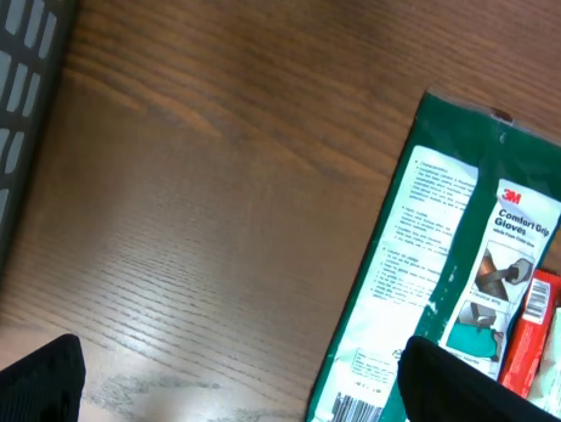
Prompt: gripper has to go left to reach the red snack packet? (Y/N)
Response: N

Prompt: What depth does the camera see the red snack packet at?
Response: 0.302m

